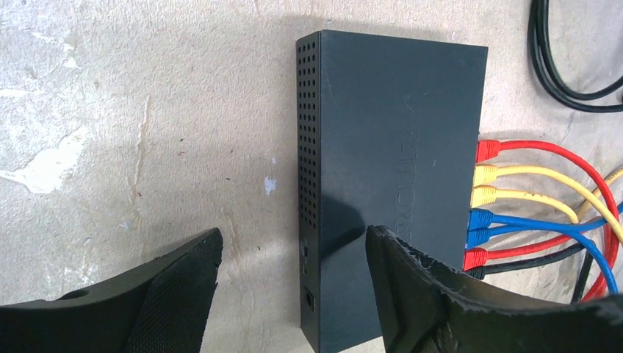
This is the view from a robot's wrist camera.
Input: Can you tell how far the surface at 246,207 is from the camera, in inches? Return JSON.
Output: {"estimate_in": 6.0}
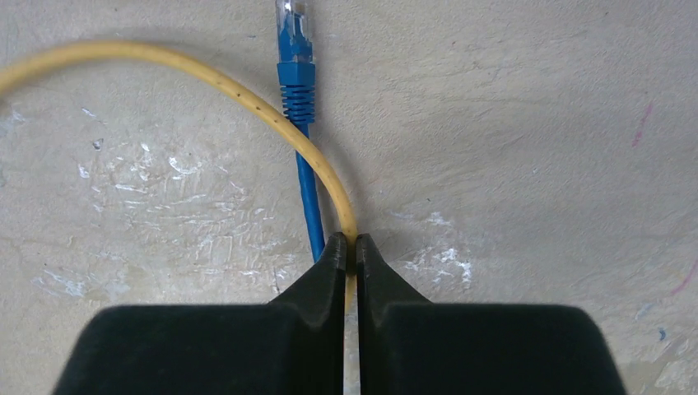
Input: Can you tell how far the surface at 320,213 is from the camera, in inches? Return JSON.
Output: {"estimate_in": 6.0}
